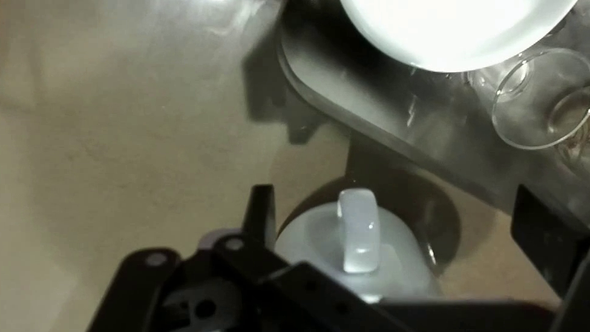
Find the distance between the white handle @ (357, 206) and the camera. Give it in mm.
157 mm
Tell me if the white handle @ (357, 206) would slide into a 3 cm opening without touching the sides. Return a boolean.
true
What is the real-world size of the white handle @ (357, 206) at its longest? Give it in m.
0.031 m
